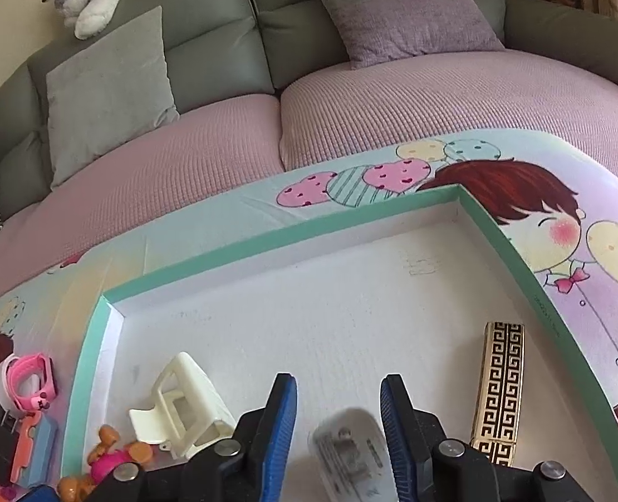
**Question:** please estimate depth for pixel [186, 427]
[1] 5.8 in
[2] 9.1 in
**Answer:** [1]

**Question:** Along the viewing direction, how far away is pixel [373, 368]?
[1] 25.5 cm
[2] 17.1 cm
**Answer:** [2]

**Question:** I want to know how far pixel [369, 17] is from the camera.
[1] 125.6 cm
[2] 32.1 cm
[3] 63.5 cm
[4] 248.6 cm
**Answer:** [3]

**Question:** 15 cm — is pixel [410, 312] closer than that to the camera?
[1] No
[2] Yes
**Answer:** [1]

